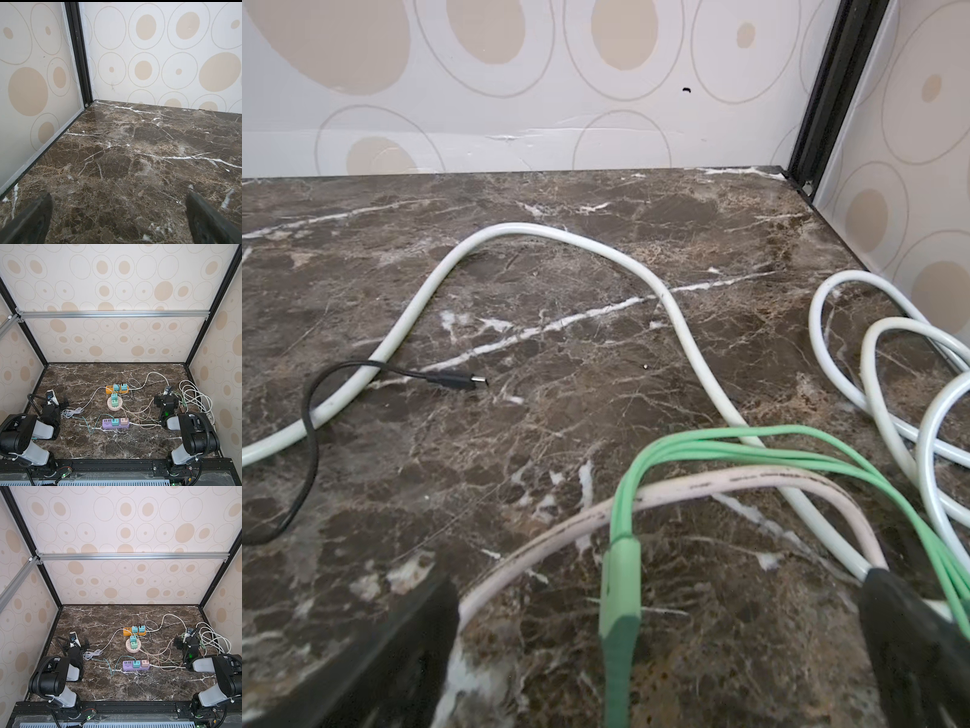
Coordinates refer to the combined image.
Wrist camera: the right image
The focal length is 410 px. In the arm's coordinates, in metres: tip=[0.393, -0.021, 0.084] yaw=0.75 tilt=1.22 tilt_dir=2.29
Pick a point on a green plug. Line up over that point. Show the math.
Green plug: pixel (621, 620)
Where the gripper would land: (649, 614)
Error right in the image ≈ -0.007 m
Error up in the image ≈ -0.002 m
Image right, in the arm's axes = (cos(yaw), sin(yaw)) = (cos(0.75), sin(0.75)) = (0.732, 0.682)
Image up, in the arm's axes = (-sin(yaw), cos(yaw)) = (-0.682, 0.732)
Move = error right × image right + error up × image up = -0.007 × (0.732, 0.682) + (-0.002) × (-0.682, 0.732) = (-0.004, -0.006) m
Goal = tip + move = (0.393, -0.021) + (-0.004, -0.006) = (0.389, -0.027) m
Length of the move = √((-0.004)² + (-0.006)²) = 0.007 m
Lined up already (within 0.02 m)? 0.007 < 0.02, so yes
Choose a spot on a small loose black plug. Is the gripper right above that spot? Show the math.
Small loose black plug: pixel (463, 380)
Where the gripper would land: (649, 614)
Error right in the image ≈ -0.093 m
Error up in the image ≈ 0.108 m
Image right, in the arm's axes = (cos(yaw), sin(yaw)) = (cos(0.75), sin(0.75)) = (0.732, 0.682)
Image up, in the arm's axes = (-sin(yaw), cos(yaw)) = (-0.682, 0.732)
Move = error right × image right + error up × image up = -0.093 × (0.732, 0.682) + 0.108 × (-0.682, 0.732) = (-0.142, 0.016) m
Goal = tip + move = (0.393, -0.021) + (-0.142, 0.016) = (0.251, -0.005) m
Length of the move = √((-0.142)² + 0.016²) = 0.143 m
Lined up (within 0.02 m)? 0.143 ≥ 0.02, so no
